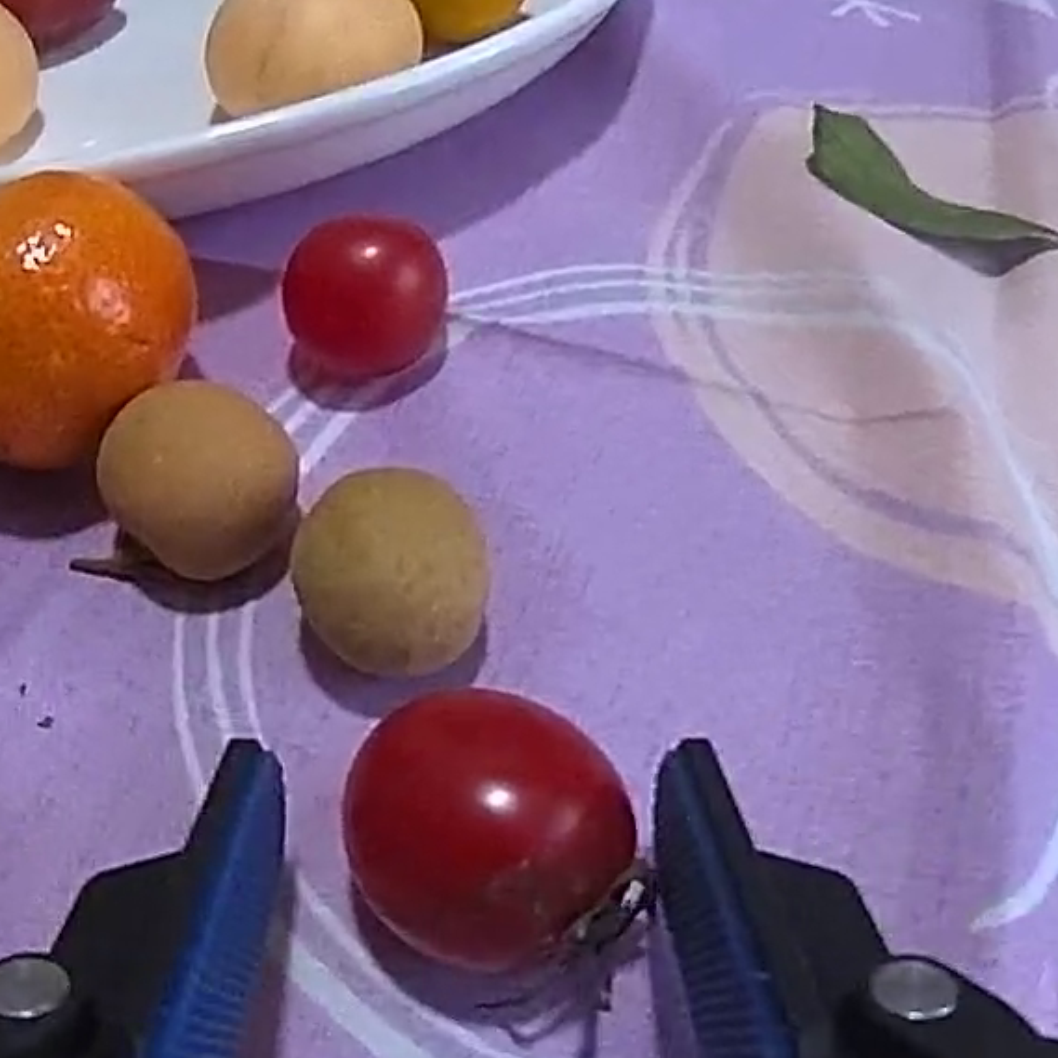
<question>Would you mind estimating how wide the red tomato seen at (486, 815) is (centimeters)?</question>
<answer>3.0cm</answer>
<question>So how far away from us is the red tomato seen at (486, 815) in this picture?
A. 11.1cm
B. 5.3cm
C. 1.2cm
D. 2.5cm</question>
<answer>A. 11.1cm</answer>
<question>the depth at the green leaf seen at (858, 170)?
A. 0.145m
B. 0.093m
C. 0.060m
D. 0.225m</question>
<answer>D. 0.225m</answer>
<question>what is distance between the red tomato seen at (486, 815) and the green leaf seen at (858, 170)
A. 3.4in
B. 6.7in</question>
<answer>B. 6.7in</answer>
